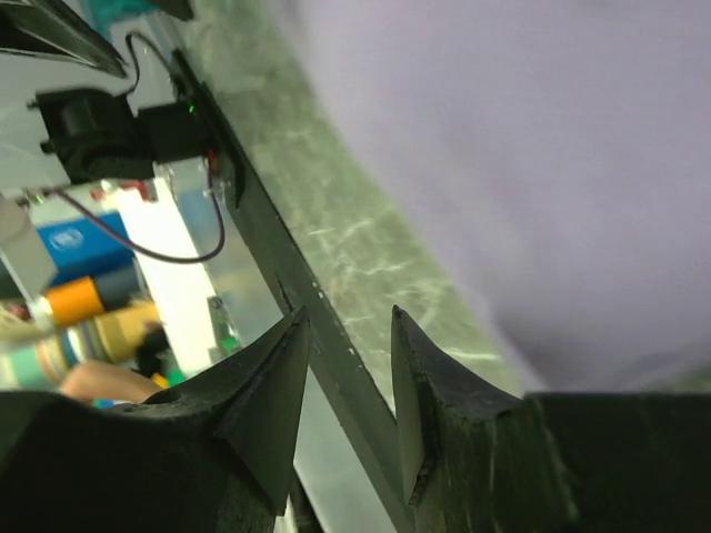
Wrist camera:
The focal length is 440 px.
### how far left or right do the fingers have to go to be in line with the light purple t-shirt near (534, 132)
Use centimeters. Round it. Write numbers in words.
right six centimetres

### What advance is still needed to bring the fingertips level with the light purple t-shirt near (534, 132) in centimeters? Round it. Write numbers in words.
four centimetres

